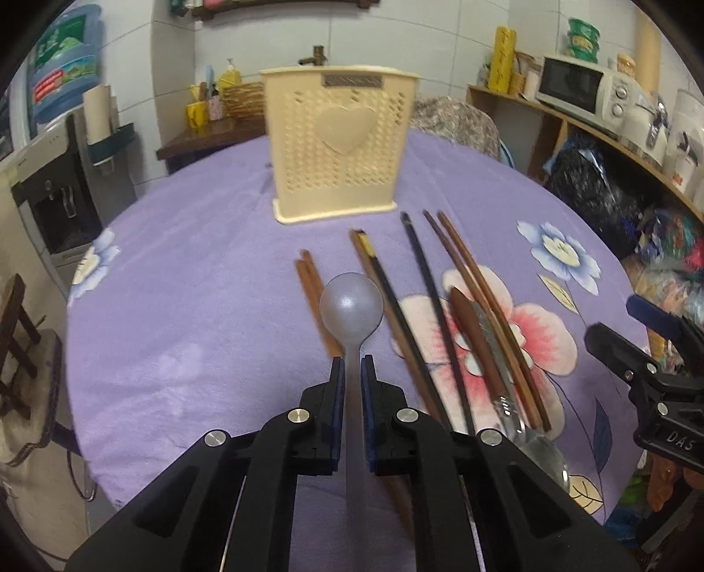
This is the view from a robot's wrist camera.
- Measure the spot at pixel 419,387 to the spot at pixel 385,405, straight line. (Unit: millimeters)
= 70
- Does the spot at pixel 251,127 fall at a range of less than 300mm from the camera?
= No.
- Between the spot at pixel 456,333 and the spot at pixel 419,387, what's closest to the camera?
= spot at pixel 419,387
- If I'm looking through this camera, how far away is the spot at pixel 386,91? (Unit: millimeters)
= 186
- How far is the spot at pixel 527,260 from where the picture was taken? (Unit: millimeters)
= 250
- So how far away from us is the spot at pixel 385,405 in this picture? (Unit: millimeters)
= 88
